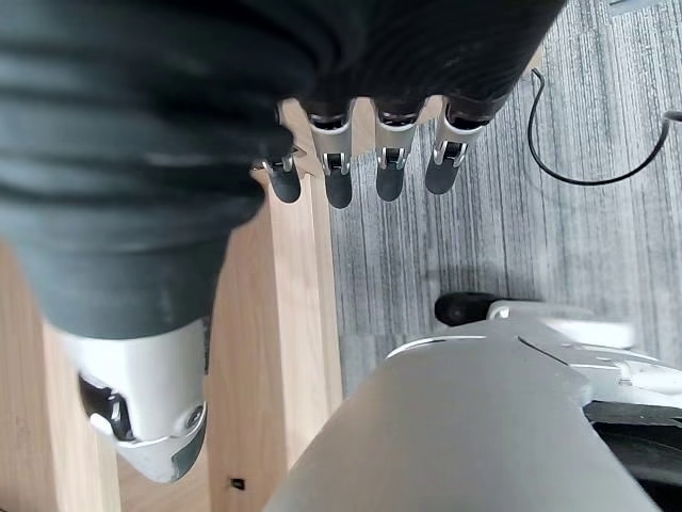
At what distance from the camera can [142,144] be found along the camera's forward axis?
0.141 ft

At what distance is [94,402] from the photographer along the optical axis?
0.063 meters

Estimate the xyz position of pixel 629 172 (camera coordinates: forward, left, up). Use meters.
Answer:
(0.494, -0.454, 0.148)

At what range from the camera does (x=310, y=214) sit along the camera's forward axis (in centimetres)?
66.6

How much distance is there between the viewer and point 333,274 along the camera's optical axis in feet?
2.333

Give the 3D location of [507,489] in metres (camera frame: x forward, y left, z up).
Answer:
(0.070, -0.039, -0.046)

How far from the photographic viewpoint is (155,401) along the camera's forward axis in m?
0.066

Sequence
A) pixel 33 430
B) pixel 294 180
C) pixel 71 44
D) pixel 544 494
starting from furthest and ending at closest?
pixel 33 430 > pixel 294 180 > pixel 544 494 > pixel 71 44

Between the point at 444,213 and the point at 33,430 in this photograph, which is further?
the point at 444,213

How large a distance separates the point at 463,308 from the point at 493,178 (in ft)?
0.749

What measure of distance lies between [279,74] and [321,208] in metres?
0.656

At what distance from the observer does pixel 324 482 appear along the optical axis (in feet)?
0.273

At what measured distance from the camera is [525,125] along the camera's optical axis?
55.3 cm

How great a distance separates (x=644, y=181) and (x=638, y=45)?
0.209 meters

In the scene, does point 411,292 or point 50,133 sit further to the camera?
point 411,292

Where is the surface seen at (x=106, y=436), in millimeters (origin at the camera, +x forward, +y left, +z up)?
(70, 45, -34)

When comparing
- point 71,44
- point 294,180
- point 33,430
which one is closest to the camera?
point 71,44

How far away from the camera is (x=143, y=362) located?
6.0cm

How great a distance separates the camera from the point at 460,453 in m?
0.082

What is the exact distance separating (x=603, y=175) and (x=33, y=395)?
32.86 inches

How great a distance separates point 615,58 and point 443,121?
2.008ft

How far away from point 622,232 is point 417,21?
24.48 inches
